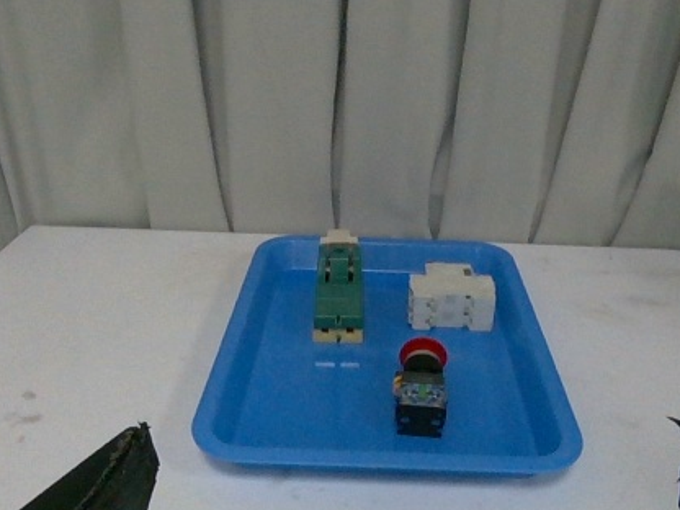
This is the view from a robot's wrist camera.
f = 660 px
Q1. What's the approach-axis offset to the button at pixel column 420, row 386 from the fingertips in meters? A rough figure will do. Answer in JSON.
A1. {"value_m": 0.30}

Q2. Please report the left/right offset of the button at pixel column 420, row 386 from the gripper. I need it in meters. A rough figure will do. Answer in JSON. Positive means right.
A2. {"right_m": 0.04}

